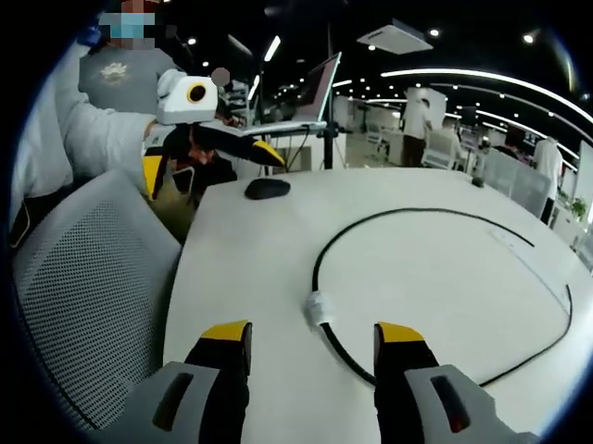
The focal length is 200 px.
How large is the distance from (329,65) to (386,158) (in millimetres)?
3973

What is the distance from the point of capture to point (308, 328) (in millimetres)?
164

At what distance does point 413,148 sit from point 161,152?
11.805 ft

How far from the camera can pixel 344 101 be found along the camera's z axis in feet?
14.917

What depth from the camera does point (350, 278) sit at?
21.7cm

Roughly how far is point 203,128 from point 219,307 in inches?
8.58

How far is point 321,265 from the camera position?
0.238 meters

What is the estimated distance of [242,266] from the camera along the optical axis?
0.769ft

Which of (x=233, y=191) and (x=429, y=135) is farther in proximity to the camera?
(x=429, y=135)

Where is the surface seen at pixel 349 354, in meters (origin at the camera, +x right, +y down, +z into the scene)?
(0.038, 0.105, 0.139)

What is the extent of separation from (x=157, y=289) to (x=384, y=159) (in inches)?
176.29

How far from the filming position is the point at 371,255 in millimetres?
250

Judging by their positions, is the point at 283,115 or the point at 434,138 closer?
the point at 434,138

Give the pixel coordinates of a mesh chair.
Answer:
(82, 277)

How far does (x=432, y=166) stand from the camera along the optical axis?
237.1 cm

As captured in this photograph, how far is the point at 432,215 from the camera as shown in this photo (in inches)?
13.68

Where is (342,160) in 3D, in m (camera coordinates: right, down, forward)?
(0.407, -0.748, 1.976)

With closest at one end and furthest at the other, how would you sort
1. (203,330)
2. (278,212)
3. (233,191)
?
(203,330) → (278,212) → (233,191)
